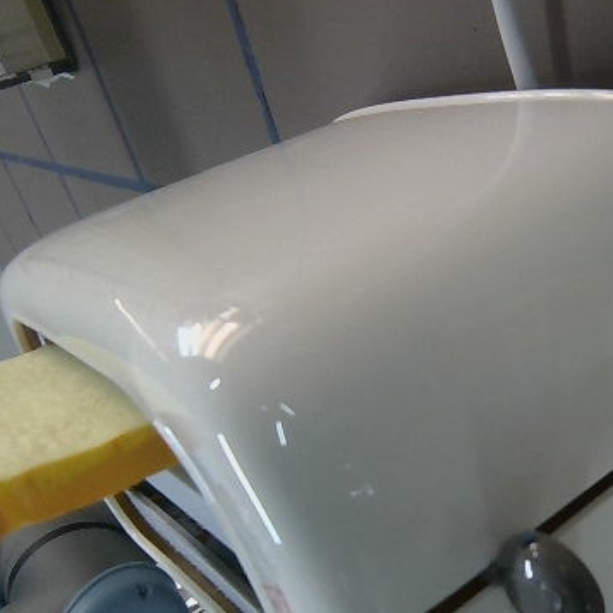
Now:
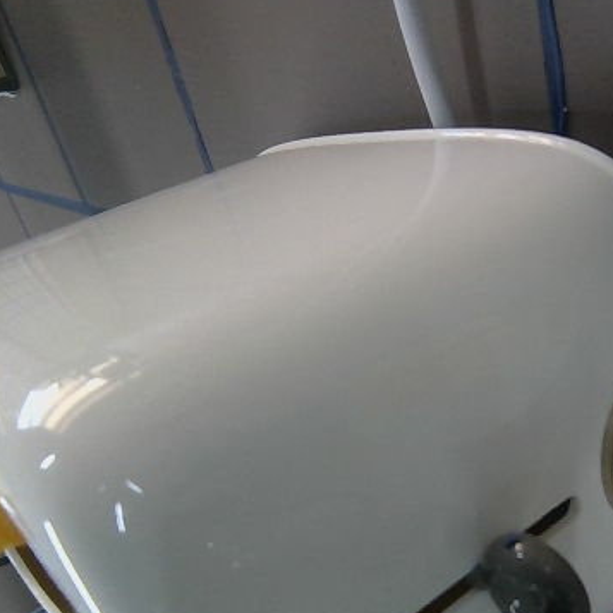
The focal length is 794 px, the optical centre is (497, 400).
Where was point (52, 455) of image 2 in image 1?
[217, 379]
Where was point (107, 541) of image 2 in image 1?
[271, 453]
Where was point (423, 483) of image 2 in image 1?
[539, 408]
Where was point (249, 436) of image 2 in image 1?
[388, 361]
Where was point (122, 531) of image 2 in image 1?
[284, 445]
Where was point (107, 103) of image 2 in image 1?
[170, 81]
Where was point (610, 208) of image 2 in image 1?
out of view
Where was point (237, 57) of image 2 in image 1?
[310, 30]
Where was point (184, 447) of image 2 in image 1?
[332, 368]
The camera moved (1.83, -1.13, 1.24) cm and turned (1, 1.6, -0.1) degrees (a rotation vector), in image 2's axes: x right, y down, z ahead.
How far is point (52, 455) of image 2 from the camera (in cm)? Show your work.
Same point in image 1: (217, 379)
Lens distortion: small
With the camera's turn undone = (217, 379) rotated by (-1, -1.6, 0.1) degrees = (192, 392)
Shift in x = 192 - 52 = 140 px
Pixels from centre = 192 - 497 = -305 px
Depth = (focal length * move right - pixels from centre * move ahead) / shift = (794 * 1.83 - (-305) * 1.24) / 140 = (1453.02 - (-378.2)) / 140 = 1831.22 / 140 = 13.1 cm
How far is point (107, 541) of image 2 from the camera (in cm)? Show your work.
Same point in image 1: (271, 453)
Lens distortion: small
With the camera's turn undone = (271, 453) rotated by (-1, -1.6, 0.1) degrees = (246, 467)
Shift in x = 246 - 107 = 139 px
Pixels from centre = 246 - 497 = -251 px
Depth = (focal length * move right - pixels from centre * move ahead) / shift = (794 * 1.83 - (-251) * 1.24) / 139 = (1453.02 - (-311.24)) / 139 = 1764.26 / 139 = 12.7 cm
